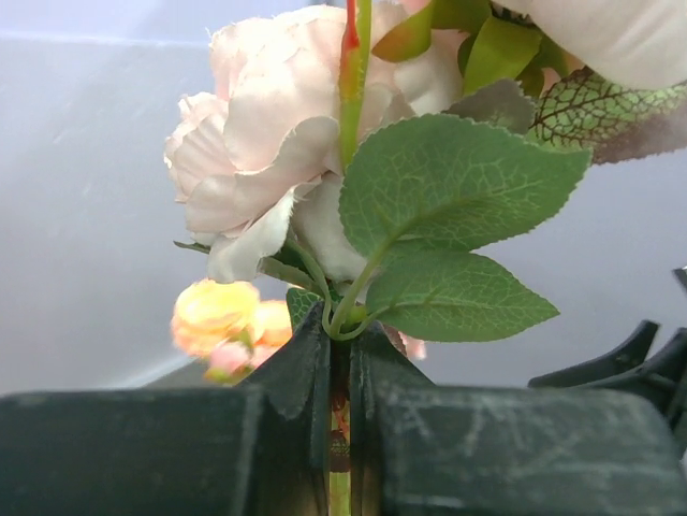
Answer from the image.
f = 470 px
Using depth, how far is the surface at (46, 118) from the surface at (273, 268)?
637 millimeters.

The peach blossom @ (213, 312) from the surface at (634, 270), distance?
569 millimeters.

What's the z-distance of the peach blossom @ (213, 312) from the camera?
380 millimeters.

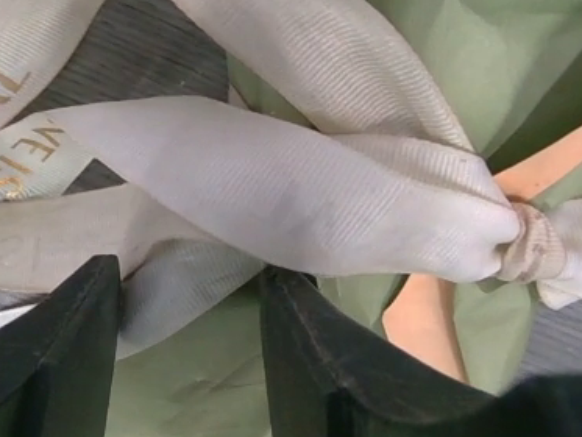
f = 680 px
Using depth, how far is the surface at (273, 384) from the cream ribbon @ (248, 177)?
38 millimeters.

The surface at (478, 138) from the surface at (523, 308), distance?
52 millimeters.

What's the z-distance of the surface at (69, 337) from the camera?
94 millimeters.

